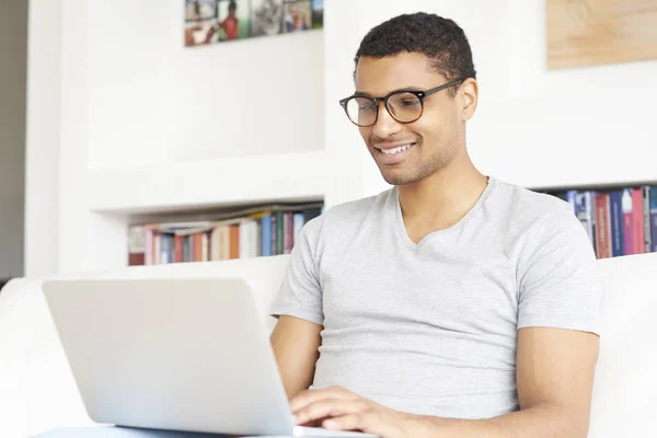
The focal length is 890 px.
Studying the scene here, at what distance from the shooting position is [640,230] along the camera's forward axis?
2.31m

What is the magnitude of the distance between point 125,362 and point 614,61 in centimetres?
178

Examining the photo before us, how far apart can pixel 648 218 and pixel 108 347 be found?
1588 mm

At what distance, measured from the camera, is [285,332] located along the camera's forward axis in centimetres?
169

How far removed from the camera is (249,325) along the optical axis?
1.05 metres

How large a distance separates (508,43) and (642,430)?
1.51 m

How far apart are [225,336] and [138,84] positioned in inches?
88.3

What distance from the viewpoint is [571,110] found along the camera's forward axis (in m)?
2.37

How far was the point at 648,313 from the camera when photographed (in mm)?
1441

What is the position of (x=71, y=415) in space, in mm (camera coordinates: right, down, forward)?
(-528, 404, 1823)

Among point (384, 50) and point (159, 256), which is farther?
point (159, 256)

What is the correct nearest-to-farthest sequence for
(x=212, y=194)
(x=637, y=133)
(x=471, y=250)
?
1. (x=471, y=250)
2. (x=637, y=133)
3. (x=212, y=194)

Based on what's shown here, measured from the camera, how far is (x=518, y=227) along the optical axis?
1.51m

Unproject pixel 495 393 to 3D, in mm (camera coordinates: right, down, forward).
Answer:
(270, 282, 1434)

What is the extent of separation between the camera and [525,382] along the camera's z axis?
4.50ft

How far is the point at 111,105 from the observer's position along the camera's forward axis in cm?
305

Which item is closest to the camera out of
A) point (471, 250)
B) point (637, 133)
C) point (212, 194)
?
point (471, 250)

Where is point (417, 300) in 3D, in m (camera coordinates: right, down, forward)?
(0.15, 0.14, 1.52)

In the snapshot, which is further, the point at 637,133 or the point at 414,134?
the point at 637,133

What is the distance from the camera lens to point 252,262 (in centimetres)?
188

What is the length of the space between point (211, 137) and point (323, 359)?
1673 mm

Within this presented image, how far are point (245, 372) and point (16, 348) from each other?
0.98 metres

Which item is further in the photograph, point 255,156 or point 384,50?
point 255,156
